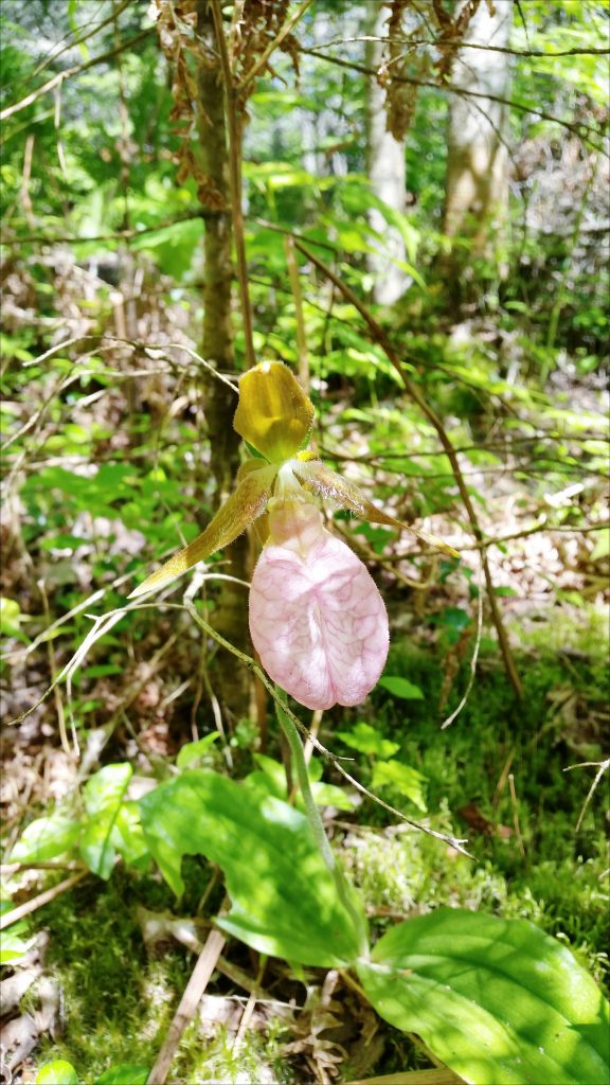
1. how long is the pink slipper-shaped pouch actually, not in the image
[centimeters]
Around 5.5 cm long.
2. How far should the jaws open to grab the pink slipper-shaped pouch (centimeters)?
Best guess: 3.5 cm.
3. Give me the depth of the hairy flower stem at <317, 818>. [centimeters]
Roughly 29.3 cm from the viewpoint.
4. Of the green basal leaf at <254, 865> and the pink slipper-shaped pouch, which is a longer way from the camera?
The green basal leaf lies farther out.
